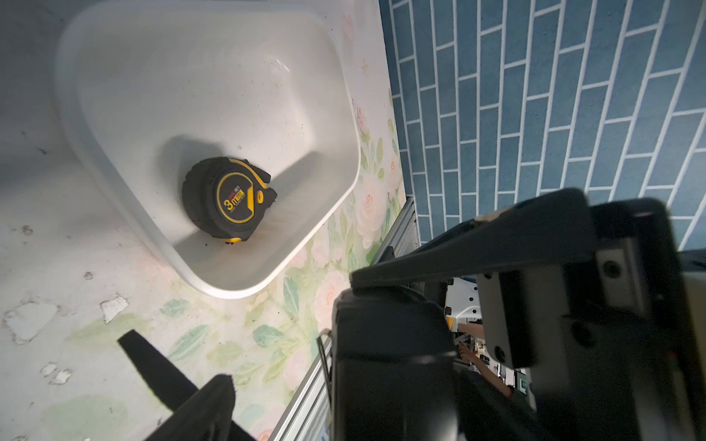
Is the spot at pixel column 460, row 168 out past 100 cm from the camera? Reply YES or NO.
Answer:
NO
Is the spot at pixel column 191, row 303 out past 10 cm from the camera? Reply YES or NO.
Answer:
YES
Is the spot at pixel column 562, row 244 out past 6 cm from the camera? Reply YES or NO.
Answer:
YES
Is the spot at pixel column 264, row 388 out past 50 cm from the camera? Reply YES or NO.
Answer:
NO
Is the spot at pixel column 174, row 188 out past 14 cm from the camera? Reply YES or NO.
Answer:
YES
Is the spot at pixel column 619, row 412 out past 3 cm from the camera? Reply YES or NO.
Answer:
YES
